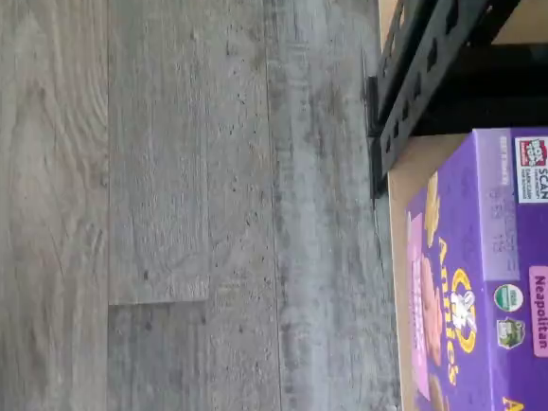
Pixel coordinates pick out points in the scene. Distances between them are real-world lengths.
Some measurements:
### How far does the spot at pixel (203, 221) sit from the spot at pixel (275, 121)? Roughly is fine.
~108 mm

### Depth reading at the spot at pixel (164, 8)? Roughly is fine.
~531 mm

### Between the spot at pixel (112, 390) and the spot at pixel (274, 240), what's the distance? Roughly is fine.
~184 mm

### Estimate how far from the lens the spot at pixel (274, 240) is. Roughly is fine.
~490 mm

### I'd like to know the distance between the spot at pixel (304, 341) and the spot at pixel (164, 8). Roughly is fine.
~324 mm

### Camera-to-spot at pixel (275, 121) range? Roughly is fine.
~507 mm

